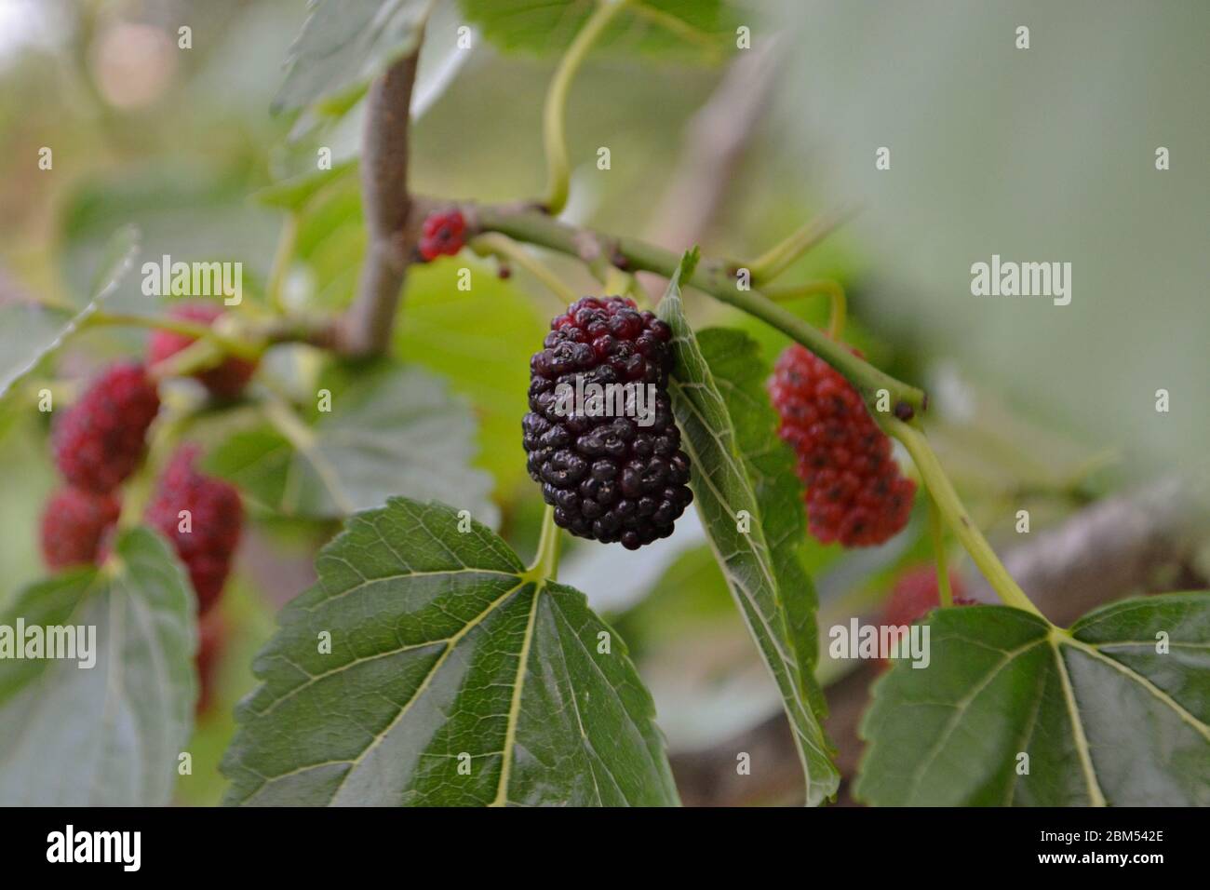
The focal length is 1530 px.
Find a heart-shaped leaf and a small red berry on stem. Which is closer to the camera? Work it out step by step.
Heart-shaped leaf: at (746, 539), depth: about 13.1 cm
Small red berry on stem: at (839, 453), depth: about 15.7 cm
Comparison: 13.1 < 15.7
Answer: heart-shaped leaf
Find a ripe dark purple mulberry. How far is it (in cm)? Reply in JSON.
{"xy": [606, 442], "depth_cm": 13.3}
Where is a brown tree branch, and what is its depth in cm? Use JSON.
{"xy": [383, 213], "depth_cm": 16.8}
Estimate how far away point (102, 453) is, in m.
0.196
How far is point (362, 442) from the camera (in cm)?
20.1
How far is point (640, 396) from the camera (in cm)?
13.4
